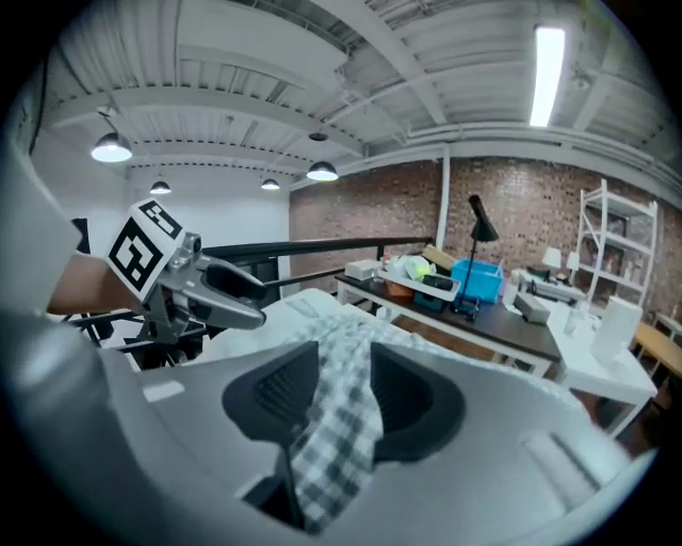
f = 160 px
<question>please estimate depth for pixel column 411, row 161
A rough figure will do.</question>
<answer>2.60m.</answer>
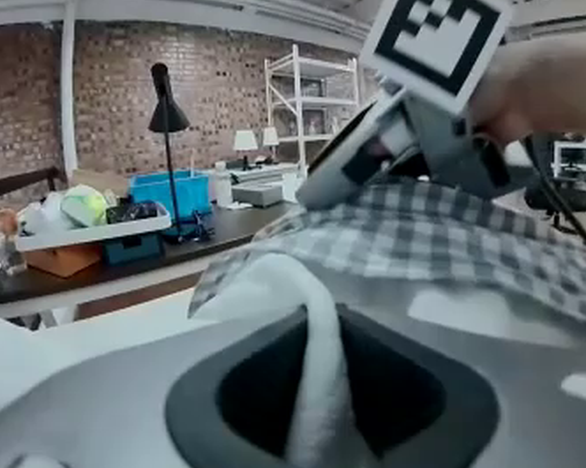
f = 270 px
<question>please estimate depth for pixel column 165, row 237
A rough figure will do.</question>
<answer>0.78m.</answer>
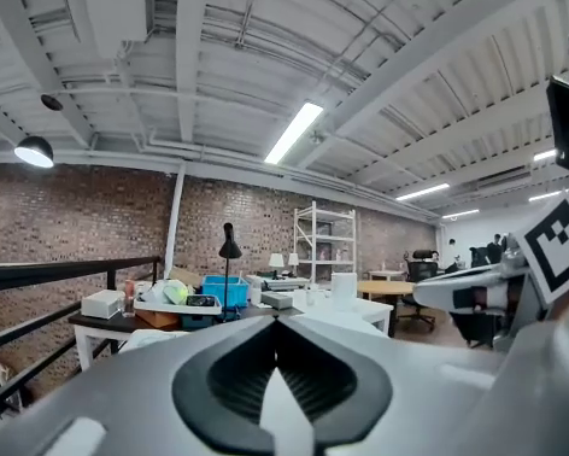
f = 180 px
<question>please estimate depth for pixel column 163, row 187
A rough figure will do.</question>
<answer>2.62m.</answer>
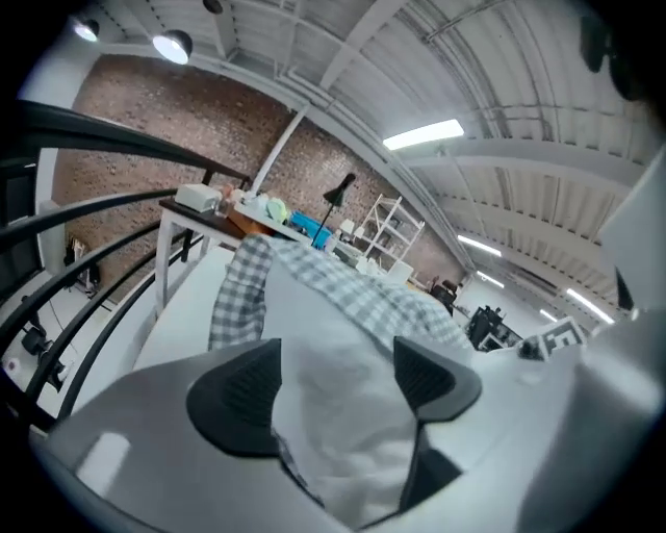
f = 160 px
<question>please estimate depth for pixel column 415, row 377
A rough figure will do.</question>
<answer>0.06m.</answer>
